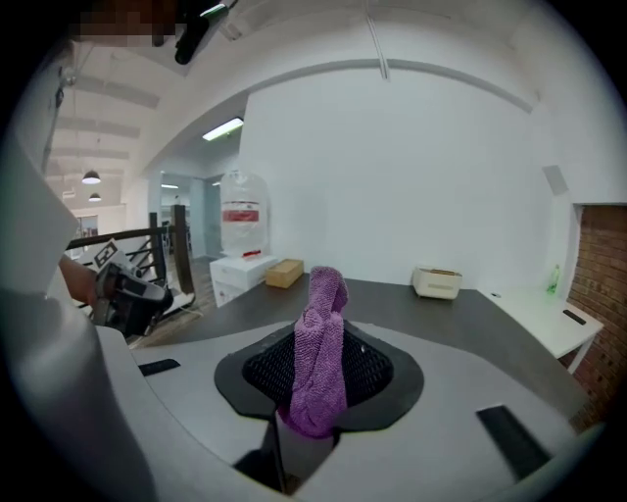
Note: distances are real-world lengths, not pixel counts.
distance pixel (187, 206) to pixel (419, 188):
194.1 in.
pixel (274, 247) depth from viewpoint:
36.2 in.
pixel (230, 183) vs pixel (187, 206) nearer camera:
Pixel (230, 183).
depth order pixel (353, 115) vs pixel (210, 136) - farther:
Pixel (210, 136).
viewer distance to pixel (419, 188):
24.6 in.
